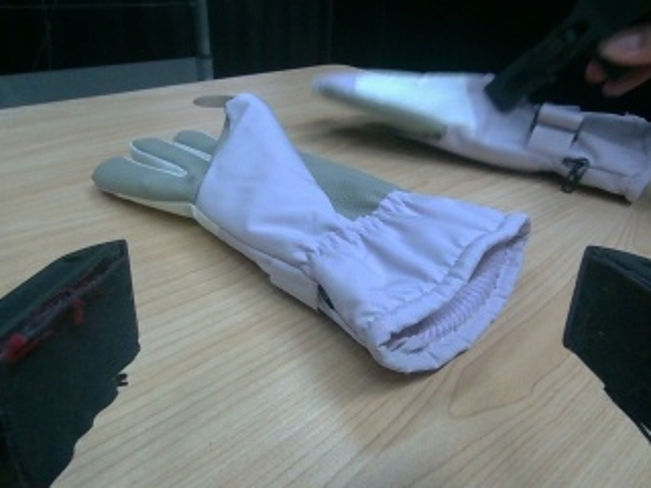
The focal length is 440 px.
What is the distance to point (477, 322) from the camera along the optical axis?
186mm

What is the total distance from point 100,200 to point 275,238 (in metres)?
0.15

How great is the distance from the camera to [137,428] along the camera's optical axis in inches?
5.62

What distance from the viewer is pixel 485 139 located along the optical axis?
0.33 metres

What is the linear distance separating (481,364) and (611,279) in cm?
10.3

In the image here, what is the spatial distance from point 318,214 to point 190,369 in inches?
3.26

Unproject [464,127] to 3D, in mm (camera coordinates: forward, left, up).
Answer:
(333, -104, 87)

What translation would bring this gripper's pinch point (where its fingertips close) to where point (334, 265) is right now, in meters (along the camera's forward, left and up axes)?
(0.057, 0.002, -0.001)

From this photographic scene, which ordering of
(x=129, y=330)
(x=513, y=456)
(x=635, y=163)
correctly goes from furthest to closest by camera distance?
(x=635, y=163) > (x=513, y=456) > (x=129, y=330)

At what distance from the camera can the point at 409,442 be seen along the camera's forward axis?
0.14m

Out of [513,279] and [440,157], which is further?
[440,157]

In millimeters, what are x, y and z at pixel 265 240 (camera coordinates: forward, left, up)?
(193, 26, 1)

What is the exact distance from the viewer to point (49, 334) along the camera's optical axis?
0.199 feet

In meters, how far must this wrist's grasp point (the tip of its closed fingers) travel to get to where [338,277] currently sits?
0.05

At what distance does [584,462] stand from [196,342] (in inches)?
5.60

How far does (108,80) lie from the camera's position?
1100 millimetres

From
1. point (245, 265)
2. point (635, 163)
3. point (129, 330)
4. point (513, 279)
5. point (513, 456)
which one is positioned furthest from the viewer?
point (635, 163)

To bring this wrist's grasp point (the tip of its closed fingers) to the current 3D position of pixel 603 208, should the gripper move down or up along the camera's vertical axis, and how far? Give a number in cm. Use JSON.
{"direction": "up", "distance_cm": 3.1}

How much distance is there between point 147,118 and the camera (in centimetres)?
40.9

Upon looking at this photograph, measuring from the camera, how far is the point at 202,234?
24.5 cm

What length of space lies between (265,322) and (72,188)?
0.18 m

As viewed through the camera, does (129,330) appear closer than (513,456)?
Yes

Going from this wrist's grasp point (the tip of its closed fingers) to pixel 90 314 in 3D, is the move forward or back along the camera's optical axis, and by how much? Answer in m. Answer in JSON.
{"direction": "back", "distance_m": 0.044}

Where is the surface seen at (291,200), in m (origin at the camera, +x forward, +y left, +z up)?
(0.202, 0.016, 0.020)

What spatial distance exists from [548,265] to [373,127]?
227 millimetres

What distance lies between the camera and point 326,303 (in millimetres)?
180

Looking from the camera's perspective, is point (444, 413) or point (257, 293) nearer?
point (444, 413)
